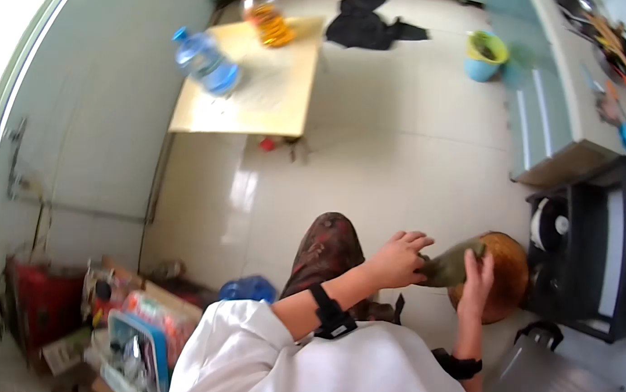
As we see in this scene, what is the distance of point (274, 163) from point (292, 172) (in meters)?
0.112

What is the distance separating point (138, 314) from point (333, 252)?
2.384ft

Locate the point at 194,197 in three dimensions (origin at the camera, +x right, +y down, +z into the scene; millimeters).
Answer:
(-839, 8, 1859)

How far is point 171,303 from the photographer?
2.828 ft

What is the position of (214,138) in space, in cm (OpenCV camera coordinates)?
(-64.7, -38.4, 173.6)

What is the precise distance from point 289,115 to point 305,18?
50.1 centimetres

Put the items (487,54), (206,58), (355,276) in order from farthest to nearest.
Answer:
1. (487,54)
2. (206,58)
3. (355,276)

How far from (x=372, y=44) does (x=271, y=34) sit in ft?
2.334

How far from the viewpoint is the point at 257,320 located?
332mm

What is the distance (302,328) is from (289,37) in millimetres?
1221

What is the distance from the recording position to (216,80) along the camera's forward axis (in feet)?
3.746

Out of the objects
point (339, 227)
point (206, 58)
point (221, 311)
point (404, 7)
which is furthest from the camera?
point (404, 7)

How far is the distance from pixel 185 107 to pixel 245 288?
3.038ft

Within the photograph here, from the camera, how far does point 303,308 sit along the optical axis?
0.375m

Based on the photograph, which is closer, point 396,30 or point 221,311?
point 221,311

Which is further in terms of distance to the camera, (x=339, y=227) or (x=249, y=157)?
(x=249, y=157)

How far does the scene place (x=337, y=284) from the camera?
40.0cm

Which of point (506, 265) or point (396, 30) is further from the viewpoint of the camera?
point (396, 30)

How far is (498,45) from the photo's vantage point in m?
1.107

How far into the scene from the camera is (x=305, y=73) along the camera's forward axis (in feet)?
3.708

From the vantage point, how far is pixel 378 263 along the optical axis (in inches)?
16.33

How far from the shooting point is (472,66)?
1238 mm

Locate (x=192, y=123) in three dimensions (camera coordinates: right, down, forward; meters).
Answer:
(-0.567, -0.346, 1.203)
